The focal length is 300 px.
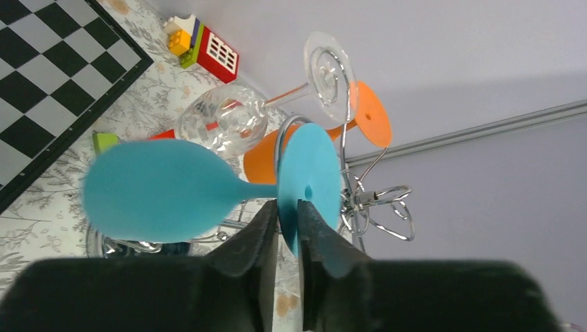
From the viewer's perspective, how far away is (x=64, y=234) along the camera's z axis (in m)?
0.34

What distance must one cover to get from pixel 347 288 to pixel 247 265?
0.04 m

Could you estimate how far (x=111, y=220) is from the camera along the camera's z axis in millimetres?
212

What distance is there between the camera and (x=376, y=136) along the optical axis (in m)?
0.30

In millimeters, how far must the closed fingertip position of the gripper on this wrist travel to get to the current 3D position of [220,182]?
62

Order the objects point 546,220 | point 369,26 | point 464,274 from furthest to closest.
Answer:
1. point 546,220
2. point 369,26
3. point 464,274

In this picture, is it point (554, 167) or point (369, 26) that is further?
point (554, 167)

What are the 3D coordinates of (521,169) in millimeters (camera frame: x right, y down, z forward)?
(618, 0, 802)

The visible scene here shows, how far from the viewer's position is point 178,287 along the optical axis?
32 millimetres

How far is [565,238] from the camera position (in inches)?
27.74

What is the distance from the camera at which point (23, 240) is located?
31.3 centimetres

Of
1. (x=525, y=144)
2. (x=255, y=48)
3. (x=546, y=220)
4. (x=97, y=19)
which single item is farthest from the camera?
(x=525, y=144)

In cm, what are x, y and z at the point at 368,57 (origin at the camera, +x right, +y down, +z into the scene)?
(15.8, -24.0, 63.7)

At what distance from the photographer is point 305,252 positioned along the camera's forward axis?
0.277 feet

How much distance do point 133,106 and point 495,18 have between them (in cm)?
65.2

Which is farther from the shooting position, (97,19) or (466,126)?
(466,126)

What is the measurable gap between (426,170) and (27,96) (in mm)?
954

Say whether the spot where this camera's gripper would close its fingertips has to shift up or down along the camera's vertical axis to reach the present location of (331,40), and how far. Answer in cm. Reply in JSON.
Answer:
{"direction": "up", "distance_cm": 12.3}

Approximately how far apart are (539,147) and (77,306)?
1.03m

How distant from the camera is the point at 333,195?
0.618 ft

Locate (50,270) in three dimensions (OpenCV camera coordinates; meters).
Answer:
(-0.027, 0.011, 0.033)

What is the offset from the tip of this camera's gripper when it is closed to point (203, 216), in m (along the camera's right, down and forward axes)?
(-0.056, 0.011, 0.041)

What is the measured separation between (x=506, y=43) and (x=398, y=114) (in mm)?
290

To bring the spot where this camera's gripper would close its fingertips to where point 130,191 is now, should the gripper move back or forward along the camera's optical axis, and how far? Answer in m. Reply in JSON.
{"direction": "forward", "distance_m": 0.055}

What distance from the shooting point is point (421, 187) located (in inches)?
37.07

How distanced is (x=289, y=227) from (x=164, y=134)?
0.39 metres
